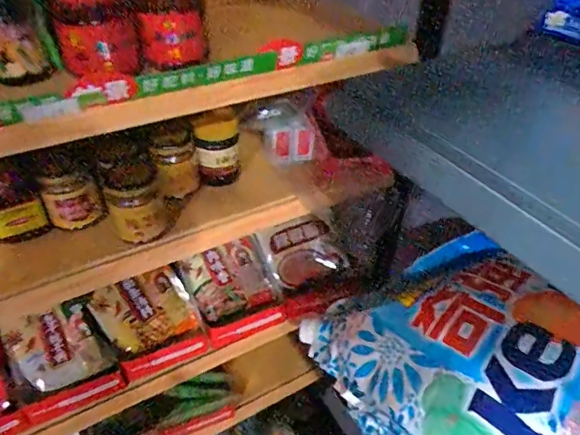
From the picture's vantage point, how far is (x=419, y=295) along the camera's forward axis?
63.8 centimetres

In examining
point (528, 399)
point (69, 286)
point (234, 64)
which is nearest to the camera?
point (528, 399)

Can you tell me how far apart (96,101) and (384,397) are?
46.7cm

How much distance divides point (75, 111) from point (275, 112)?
33.8 centimetres

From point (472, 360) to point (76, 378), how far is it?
0.656 m

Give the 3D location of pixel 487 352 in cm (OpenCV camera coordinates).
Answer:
(21.4, 14.6, 50.8)

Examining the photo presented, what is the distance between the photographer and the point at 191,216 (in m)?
0.786

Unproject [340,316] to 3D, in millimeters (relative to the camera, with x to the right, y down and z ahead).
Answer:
(71, 141, 664)

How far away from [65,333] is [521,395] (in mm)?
689

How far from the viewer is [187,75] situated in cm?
55.8

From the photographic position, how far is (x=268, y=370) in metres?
1.063

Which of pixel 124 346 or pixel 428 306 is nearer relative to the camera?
pixel 428 306

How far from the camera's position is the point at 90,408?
798mm

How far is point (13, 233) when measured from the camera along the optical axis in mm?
661

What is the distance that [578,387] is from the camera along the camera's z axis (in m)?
0.443

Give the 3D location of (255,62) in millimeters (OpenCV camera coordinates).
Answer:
(-44, -196, 593)

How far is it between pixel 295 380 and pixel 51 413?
0.541 meters

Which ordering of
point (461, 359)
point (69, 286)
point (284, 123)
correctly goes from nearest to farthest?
point (461, 359) → point (69, 286) → point (284, 123)

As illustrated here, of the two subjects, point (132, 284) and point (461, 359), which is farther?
point (132, 284)

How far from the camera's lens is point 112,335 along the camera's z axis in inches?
32.23

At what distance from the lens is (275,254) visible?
963mm

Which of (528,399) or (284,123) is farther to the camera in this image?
(284,123)

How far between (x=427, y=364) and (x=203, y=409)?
2.062 feet
